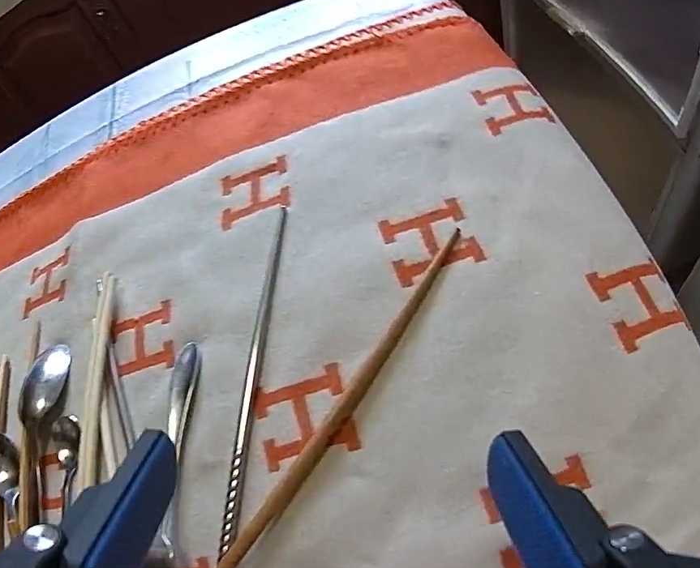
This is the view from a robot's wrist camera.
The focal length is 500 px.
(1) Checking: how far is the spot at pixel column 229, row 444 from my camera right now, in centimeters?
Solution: 22.8cm.
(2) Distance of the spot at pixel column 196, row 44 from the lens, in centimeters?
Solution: 44.1cm.
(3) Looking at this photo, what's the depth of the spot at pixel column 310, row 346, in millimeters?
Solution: 244mm.
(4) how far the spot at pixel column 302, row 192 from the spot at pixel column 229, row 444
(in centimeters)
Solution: 15.3cm.
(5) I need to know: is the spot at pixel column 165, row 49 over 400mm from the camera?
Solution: Yes.
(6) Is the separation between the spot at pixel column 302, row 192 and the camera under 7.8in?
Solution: No.
